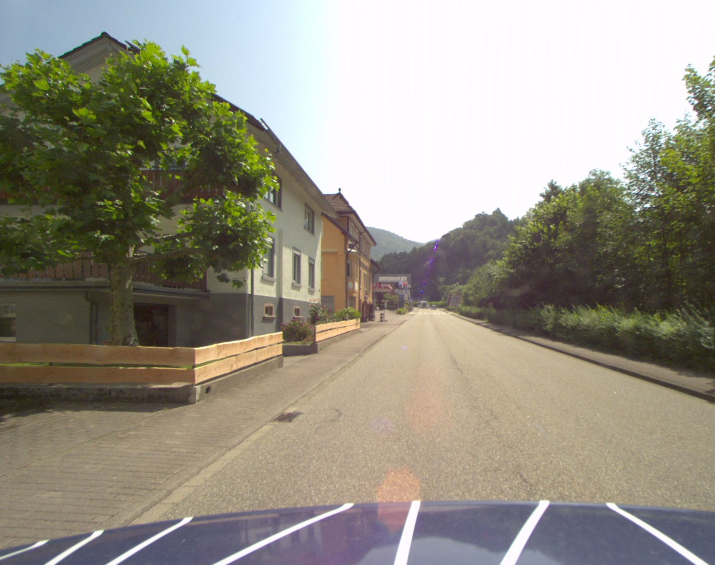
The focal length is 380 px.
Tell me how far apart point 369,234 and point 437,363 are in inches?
1055

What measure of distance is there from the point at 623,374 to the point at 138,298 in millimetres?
12461

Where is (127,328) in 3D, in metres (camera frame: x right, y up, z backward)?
(-4.70, -1.00, -8.78)

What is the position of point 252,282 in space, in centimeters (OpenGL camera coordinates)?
(-350, -3, -1397)

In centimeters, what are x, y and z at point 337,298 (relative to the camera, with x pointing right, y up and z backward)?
(-127, -128, -2906)

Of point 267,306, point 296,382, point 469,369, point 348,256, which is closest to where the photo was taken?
point 296,382

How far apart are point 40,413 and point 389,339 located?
15280 millimetres

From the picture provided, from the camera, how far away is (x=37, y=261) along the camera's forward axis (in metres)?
7.79

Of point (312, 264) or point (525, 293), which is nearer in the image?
point (312, 264)

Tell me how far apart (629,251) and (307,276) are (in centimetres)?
1528

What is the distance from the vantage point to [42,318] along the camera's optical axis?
10.3m

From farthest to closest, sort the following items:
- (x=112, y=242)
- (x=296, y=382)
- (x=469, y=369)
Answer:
(x=469, y=369)
(x=296, y=382)
(x=112, y=242)

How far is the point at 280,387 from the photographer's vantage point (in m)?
8.04

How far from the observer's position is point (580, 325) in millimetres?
13436

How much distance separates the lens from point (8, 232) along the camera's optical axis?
7348mm

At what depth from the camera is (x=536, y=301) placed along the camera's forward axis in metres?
28.6

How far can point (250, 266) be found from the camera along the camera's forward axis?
844 cm

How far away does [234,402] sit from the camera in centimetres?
686

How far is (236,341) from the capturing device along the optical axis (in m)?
13.6

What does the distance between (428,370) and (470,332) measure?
14739 mm

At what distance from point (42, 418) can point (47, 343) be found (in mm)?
5260

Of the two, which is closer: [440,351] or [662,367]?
[662,367]

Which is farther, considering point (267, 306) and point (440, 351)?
point (267, 306)
